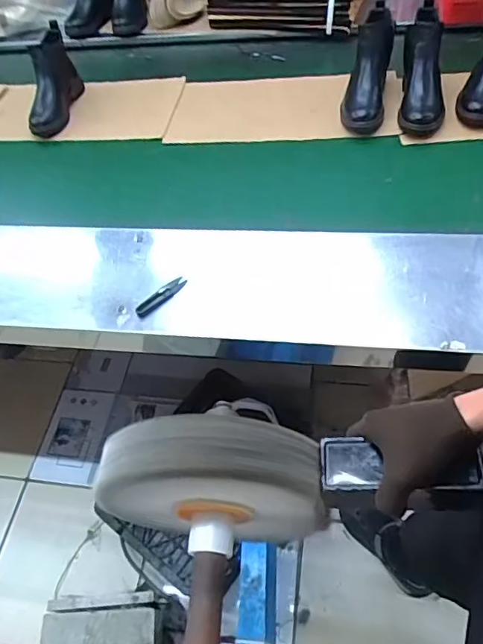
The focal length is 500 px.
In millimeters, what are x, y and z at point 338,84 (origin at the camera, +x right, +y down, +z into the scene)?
(215, -525, 1097)

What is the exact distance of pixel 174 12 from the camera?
49.61 inches

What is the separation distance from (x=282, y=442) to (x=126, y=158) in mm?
827

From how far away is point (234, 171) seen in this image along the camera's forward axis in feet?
3.462

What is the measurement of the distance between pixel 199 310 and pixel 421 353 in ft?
1.102

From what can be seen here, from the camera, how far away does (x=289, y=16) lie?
118.3 centimetres

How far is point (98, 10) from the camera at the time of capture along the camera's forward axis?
49.79 inches

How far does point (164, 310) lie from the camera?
0.784 meters

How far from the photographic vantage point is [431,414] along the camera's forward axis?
1.496 ft

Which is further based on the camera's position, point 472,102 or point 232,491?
point 472,102

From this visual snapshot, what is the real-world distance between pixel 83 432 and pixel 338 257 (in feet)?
3.306

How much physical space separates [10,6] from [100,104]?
453 millimetres

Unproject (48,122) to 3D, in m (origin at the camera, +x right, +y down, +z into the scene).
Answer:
(-0.432, -0.445, 1.107)

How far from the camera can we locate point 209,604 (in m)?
0.485

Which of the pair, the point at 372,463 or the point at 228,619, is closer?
the point at 372,463

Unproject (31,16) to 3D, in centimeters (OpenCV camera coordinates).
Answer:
(-55.6, -81.0, 131.3)

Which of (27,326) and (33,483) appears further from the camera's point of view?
(33,483)

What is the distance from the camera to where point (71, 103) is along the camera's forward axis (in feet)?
3.797

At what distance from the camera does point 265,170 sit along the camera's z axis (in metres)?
1.042

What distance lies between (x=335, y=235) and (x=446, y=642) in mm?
926

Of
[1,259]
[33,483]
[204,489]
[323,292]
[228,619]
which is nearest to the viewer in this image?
[204,489]

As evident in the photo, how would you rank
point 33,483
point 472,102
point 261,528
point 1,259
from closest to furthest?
point 261,528
point 1,259
point 472,102
point 33,483

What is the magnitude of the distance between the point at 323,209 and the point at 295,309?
375 millimetres
